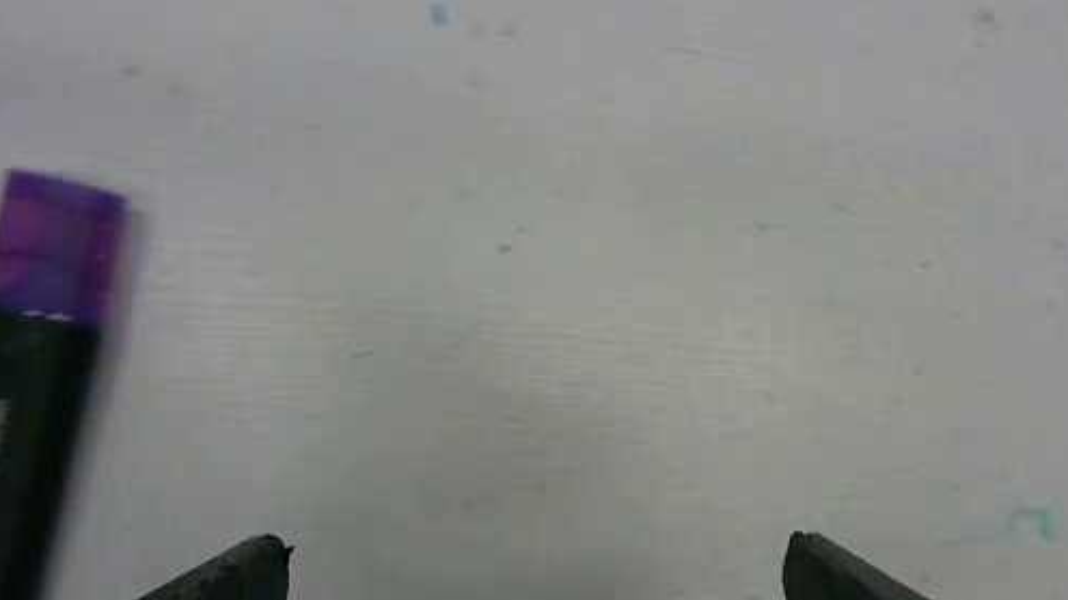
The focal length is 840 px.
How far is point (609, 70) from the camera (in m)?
0.227
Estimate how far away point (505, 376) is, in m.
0.218
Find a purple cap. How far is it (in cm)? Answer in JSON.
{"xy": [50, 260], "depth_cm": 18.9}
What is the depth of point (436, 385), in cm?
21.5
